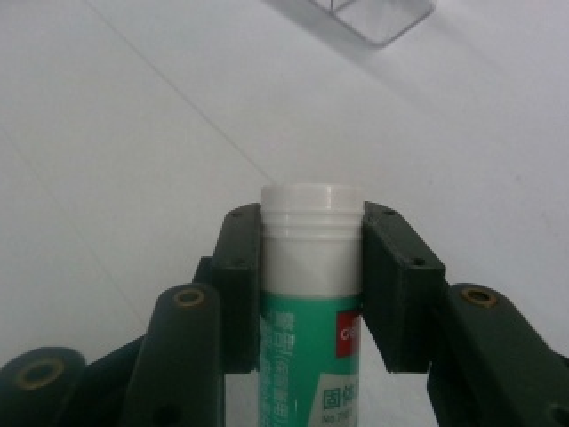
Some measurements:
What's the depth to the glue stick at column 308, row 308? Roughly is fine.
Approx. 9 cm
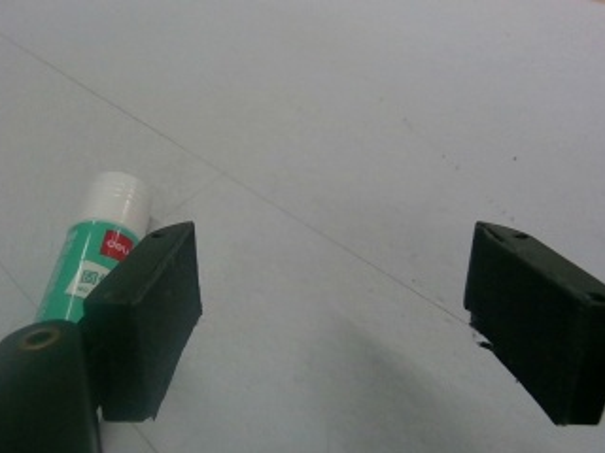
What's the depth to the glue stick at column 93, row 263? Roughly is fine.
Approx. 13 cm
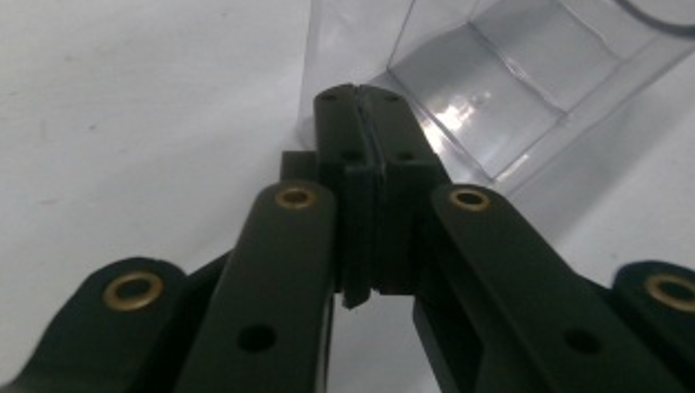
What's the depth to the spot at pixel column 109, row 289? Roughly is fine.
Approx. 6 cm
